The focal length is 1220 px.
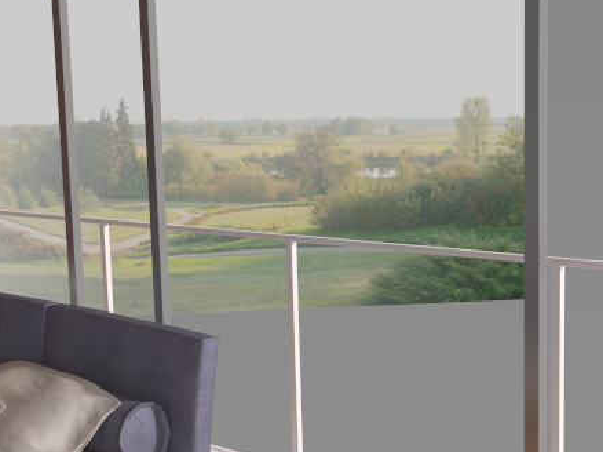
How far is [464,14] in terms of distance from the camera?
23774 mm

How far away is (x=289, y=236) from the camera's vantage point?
505cm

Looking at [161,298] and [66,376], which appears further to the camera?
[161,298]

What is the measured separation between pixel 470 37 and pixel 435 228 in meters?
3.75

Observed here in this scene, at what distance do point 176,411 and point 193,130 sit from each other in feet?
66.2

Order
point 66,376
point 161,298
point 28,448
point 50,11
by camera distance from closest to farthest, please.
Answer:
point 28,448 → point 66,376 → point 161,298 → point 50,11

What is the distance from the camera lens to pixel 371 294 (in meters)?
24.2

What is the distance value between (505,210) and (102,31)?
8.45m

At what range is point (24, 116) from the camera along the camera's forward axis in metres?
23.4

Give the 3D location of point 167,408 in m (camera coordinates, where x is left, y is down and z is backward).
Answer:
(0.41, 0.55, -3.71)

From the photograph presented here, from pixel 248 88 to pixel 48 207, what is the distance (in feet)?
14.4

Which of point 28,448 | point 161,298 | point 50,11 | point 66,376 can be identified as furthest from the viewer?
point 50,11

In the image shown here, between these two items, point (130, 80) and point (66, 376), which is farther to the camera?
point (130, 80)

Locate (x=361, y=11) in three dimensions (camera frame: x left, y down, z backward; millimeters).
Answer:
(-1161, -4078, -23654)

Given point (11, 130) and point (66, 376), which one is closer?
point (66, 376)

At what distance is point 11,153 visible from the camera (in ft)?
77.1

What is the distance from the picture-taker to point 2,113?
23406 mm

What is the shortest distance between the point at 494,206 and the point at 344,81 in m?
3.84

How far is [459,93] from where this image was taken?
23.9 metres

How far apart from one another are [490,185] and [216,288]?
18.9ft

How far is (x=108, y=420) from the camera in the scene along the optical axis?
11.9 ft

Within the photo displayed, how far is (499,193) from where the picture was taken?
24.1m

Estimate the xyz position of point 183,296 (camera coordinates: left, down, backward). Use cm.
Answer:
(228, 139, -2395)
